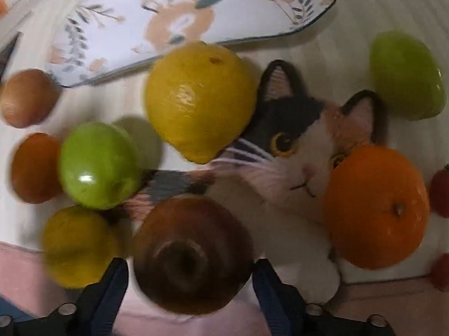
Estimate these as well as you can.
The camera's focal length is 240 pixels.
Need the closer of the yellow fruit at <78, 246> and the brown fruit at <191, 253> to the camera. brown fruit
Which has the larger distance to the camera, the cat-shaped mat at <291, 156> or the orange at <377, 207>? cat-shaped mat
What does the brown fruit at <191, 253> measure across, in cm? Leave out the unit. 5.7
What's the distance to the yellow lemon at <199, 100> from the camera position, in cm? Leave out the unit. 10.0
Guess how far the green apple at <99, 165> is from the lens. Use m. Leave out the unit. 0.129
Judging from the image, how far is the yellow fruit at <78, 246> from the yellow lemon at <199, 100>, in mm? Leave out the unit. 112
